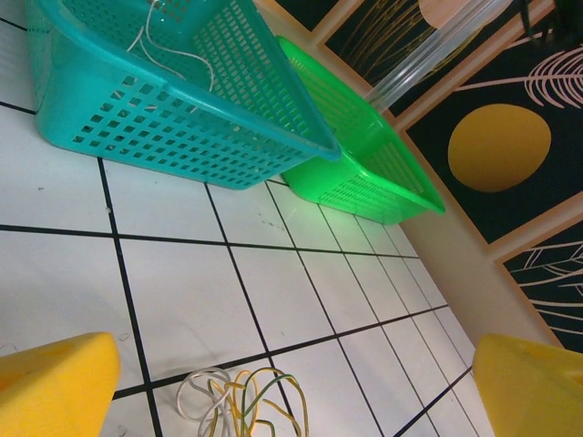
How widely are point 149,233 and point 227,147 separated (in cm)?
9.0

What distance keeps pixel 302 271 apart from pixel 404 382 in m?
0.169

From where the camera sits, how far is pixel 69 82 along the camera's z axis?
198mm

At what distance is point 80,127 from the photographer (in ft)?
0.749

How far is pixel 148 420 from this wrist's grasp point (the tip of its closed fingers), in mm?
141

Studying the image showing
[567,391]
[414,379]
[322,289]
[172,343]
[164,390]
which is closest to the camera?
[567,391]

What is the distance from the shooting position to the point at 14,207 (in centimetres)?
20.4

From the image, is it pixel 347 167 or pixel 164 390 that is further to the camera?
pixel 347 167

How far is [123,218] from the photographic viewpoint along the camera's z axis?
0.835 ft

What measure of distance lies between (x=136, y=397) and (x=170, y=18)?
468 mm

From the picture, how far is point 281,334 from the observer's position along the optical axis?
0.300 metres

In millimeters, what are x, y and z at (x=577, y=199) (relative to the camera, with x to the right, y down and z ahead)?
(498, -36, 619)

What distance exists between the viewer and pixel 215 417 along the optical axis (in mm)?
211

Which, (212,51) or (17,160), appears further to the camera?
(212,51)

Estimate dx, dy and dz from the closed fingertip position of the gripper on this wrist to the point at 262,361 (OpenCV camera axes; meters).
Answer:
(-0.022, 0.071, 0.174)

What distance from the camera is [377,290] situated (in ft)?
1.579

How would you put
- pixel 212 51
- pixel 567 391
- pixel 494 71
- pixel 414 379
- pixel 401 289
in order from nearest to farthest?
pixel 567 391 < pixel 414 379 < pixel 212 51 < pixel 401 289 < pixel 494 71

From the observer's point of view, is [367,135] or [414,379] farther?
[367,135]

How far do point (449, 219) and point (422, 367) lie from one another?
390 millimetres

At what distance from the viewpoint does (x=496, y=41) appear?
2.375 ft

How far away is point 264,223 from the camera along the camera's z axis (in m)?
0.381

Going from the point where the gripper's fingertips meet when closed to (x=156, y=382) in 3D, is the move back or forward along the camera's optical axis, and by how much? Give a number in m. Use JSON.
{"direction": "forward", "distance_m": 0.110}

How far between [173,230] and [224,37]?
301 mm

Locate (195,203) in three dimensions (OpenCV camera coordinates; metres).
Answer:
(-0.084, -0.015, 0.320)

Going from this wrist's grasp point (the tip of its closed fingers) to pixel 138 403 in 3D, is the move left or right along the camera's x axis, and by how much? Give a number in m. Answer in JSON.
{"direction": "left", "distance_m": 0.082}

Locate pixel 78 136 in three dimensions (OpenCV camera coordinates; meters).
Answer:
(-0.140, -0.056, 0.238)

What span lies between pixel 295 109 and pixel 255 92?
0.207ft
